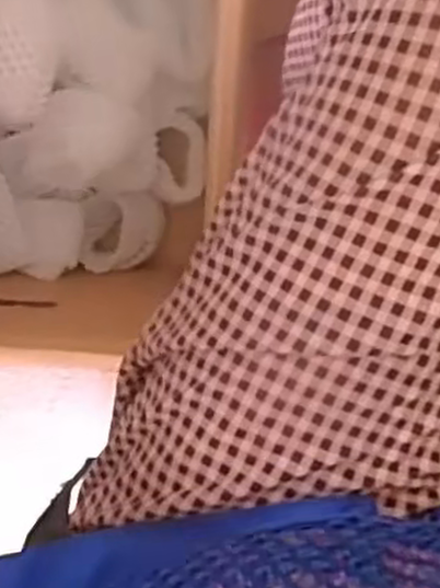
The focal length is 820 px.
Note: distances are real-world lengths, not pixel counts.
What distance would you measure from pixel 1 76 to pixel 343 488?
32.1 centimetres

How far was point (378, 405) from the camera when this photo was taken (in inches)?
11.92

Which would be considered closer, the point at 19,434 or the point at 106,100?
the point at 106,100

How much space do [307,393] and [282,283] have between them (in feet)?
0.13

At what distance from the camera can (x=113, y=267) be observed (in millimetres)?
645

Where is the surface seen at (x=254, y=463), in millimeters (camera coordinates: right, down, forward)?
(11, 60, 310)

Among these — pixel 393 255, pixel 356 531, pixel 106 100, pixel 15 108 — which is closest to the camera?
pixel 356 531

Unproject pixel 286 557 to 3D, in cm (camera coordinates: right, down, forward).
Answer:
(1.7, 7.1, 23.8)

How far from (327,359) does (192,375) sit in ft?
0.18

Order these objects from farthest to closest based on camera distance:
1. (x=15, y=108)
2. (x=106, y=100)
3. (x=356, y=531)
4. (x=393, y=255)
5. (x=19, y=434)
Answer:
1. (x=19, y=434)
2. (x=106, y=100)
3. (x=15, y=108)
4. (x=393, y=255)
5. (x=356, y=531)

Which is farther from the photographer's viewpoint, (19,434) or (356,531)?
(19,434)

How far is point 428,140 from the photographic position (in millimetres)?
271

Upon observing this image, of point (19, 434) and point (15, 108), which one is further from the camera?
point (19, 434)

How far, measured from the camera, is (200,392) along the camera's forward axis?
0.32 meters

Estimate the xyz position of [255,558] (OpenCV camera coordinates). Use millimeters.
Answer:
(9, 72, 239)

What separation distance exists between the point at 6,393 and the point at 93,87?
0.30 m

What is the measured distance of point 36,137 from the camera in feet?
1.93

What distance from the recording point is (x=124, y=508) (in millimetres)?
334

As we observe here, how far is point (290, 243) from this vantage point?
29.4cm

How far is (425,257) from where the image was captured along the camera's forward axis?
28.3cm

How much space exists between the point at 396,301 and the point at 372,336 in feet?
0.05

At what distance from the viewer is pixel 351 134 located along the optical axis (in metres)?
0.28

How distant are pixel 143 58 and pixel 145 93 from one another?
0.03 metres
